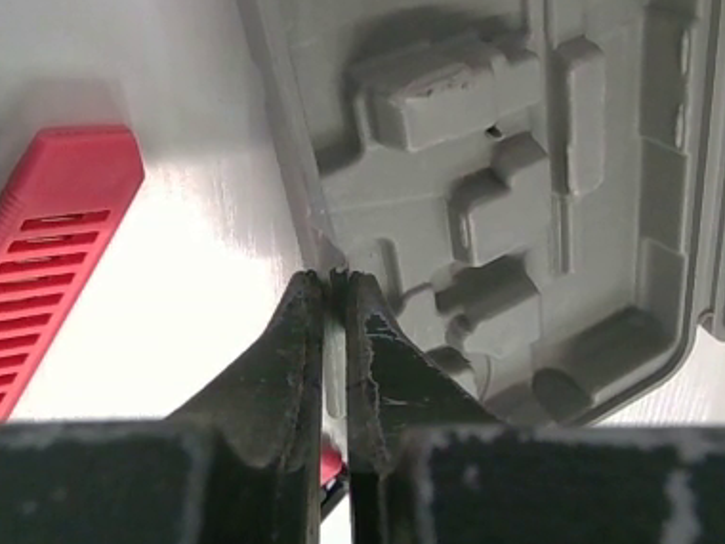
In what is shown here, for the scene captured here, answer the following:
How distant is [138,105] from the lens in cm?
14.9

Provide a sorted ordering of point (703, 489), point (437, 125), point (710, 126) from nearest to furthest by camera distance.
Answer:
point (703, 489) < point (437, 125) < point (710, 126)

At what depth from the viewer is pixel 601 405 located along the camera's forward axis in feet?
0.81

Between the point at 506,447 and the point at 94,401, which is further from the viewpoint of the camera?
the point at 94,401

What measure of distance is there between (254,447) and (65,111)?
0.10 m

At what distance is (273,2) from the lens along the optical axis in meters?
0.14

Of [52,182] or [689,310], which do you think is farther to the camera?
[689,310]

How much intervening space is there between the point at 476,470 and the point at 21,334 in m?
0.14

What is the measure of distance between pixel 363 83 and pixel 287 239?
46 millimetres

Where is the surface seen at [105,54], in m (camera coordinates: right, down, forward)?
(-0.051, -0.043, 0.141)

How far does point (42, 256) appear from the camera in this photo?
14.5cm

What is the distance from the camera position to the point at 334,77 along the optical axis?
0.16 meters

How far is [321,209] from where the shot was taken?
0.17 m

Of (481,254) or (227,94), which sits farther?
(481,254)

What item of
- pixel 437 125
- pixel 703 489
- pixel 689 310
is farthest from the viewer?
pixel 689 310

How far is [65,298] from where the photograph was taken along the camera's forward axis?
15.1 centimetres

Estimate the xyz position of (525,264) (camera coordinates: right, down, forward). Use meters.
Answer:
(0.047, -0.003, 0.218)

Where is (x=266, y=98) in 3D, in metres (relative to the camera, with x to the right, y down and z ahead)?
(-0.021, -0.038, 0.159)

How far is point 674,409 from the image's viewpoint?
1.057ft

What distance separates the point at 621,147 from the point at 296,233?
3.95 inches

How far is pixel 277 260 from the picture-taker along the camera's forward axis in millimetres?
186

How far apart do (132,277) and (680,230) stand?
0.16 m

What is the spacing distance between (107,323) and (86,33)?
6.8cm
